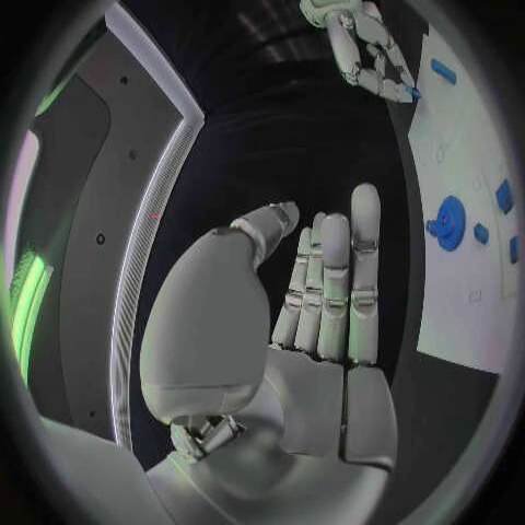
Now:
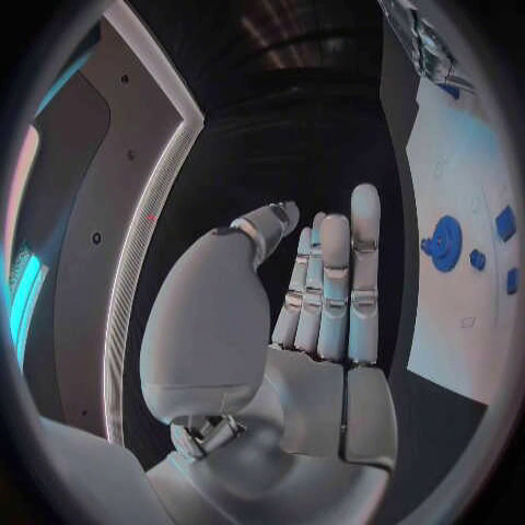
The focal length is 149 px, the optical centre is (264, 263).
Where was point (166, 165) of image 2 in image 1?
[167, 165]
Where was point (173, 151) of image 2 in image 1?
[174, 150]
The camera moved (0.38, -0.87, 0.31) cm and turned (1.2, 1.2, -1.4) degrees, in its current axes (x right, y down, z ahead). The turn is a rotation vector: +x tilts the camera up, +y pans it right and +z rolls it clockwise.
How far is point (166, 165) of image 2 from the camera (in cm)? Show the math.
In image 1: (167, 165)
Lens distortion: too large to triangulate
Depth by eye ~ 143.4 cm
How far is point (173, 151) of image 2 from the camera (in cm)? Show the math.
In image 1: (174, 150)
Lens distortion: too large to triangulate
Depth by eye ~ 144.7 cm
